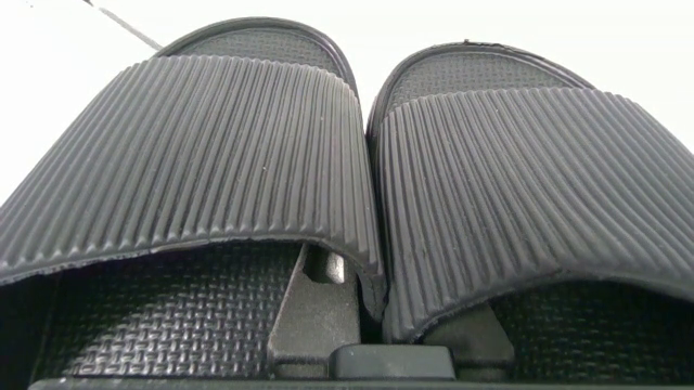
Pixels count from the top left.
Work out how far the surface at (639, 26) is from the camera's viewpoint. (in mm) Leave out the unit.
318
